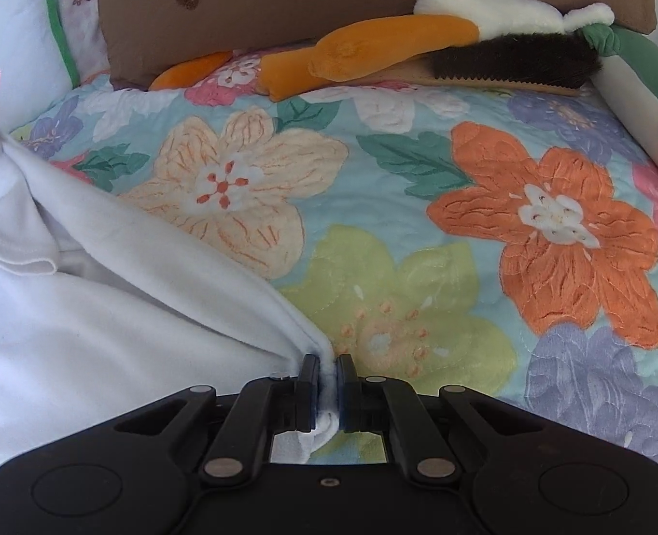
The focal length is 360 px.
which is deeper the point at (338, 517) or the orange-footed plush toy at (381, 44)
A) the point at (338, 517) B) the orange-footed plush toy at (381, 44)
B
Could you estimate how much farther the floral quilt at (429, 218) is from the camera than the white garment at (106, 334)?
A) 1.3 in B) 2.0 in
B
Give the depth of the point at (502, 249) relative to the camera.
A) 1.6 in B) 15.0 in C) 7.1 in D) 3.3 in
C
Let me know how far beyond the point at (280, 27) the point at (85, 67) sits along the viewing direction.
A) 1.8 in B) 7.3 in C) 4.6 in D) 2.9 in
D
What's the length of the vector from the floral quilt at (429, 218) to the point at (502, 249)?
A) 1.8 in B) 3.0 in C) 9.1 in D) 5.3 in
A
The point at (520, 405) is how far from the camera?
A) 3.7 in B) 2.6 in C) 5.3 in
C
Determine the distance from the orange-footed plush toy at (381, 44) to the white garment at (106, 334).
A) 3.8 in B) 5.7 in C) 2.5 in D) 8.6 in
D
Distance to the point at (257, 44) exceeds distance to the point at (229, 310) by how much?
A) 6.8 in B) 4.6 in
A
